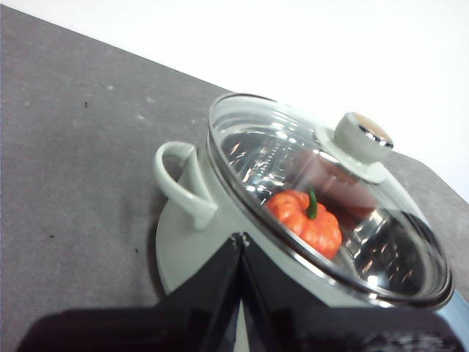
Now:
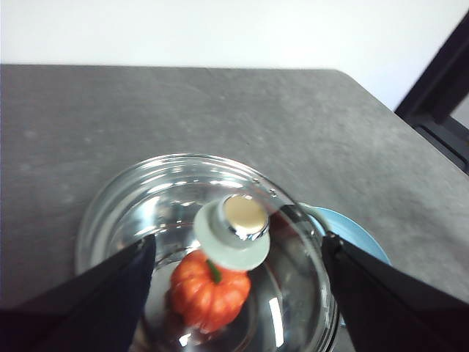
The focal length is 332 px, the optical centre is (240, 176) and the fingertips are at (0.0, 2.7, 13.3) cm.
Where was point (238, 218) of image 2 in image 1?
[366, 125]
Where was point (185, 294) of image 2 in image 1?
[280, 213]
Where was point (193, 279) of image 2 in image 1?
[289, 205]
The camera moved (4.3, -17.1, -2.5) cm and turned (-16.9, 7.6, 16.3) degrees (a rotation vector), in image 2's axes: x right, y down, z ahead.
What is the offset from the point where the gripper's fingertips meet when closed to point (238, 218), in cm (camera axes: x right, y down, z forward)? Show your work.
Same point in image 1: (366, 125)
Lens distortion: small
With the camera's turn undone = (366, 125) rotated by (16.9, -7.6, -16.3) degrees = (294, -9)
Disparity in y = -9 − 218 = -227 px
Pixels from centre = -9 − 176 = -185 px
Depth = (focal length × move down − pixels from centre × move ahead) / disparity = (332 × (-17.1) − (-185) × (-2.5)) / (-227) = (-5677.2 − 462.5) / (-227) = -6139.7 / (-227) = 27.0 cm
Right of the camera = (x − centre x) × depth / focal length = (238 − 240) × 27.0 / 332 = -0.2 cm
Down from the camera = (y − centre y) × depth / focal length = (218 − 176) × 27.0 / 332 = 3.4 cm
From the fingertips = (right, down, depth) − fingertips = (-0.2, 3.4, 27.0) − (0.0, 2.7, 13.3) = (-0.2, 0.7, 13.7) cm
Between the fingers? no
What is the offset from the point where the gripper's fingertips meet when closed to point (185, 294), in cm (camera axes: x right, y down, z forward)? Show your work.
Same point in image 1: (280, 213)
Lens distortion: small
With the camera's turn undone = (280, 213) rotated by (16.9, -7.6, -16.3) degrees = (231, 109)
Disparity in y = 109 − 294 = -185 px
Pixels from centre = 109 − 176 = -67 px
Depth = (focal length × move down − pixels from centre × move ahead) / disparity = (332 × (-17.1) − (-67) × (-2.5)) / (-185) = (-5677.2 − 167.5) / (-185) = -5844.7 / (-185) = 31.6 cm
Right of the camera = (x − centre x) × depth / focal length = (185 − 240) × 31.6 / 332 = -5.2 cm
Down from the camera = (y − centre y) × depth / focal length = (294 − 176) × 31.6 / 332 = 11.2 cm
From the fingertips = (right, down, depth) − fingertips = (-5.2, 11.2, 31.6) − (0.0, 2.7, 13.3) = (-5.2, 8.5, 18.3) cm
Between the fingers? no
